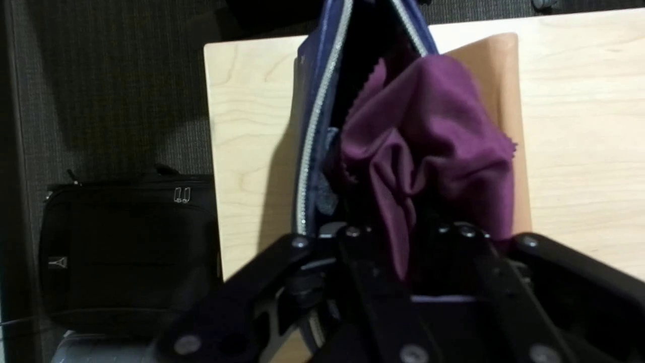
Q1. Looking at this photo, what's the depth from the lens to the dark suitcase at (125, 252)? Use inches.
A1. Approx. 30.7 in.

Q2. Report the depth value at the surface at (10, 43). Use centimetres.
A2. Approx. 102.1 cm.

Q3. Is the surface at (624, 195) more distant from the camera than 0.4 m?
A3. No.

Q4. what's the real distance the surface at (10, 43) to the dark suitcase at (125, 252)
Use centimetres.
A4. Approx. 73.5 cm.

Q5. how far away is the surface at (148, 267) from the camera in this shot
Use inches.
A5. Approx. 30.2 in.

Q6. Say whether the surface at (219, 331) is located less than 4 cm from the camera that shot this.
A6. No.

